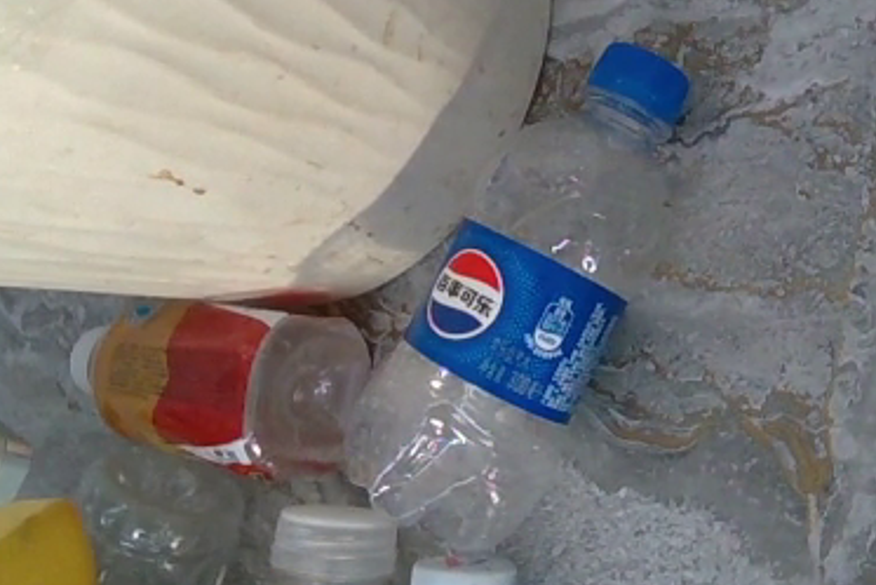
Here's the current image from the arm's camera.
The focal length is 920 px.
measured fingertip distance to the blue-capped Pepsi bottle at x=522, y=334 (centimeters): 16.2
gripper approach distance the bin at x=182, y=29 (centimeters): 13.1
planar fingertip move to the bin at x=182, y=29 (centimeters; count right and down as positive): [-7.9, -1.8]
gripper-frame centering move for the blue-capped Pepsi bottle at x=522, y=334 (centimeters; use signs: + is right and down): [-0.4, 7.2]
